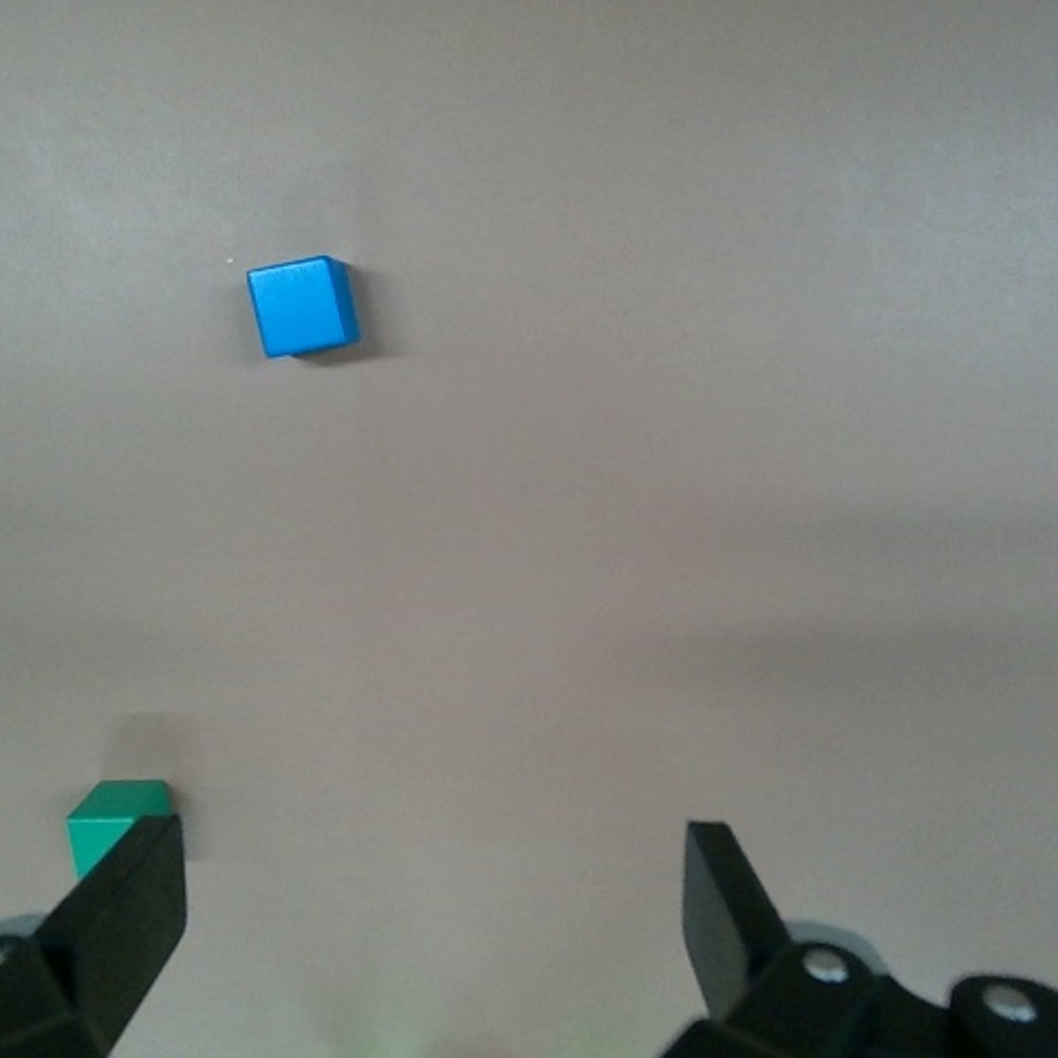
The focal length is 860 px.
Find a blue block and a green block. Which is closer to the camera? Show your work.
Blue block: pixel (305, 309), depth ≈ 48.4 cm
Green block: pixel (120, 803), depth ≈ 59.1 cm
Depths: 48.4 < 59.1
Closer to the camera: blue block
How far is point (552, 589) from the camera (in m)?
0.573
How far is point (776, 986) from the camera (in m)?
0.102
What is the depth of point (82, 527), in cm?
57.0
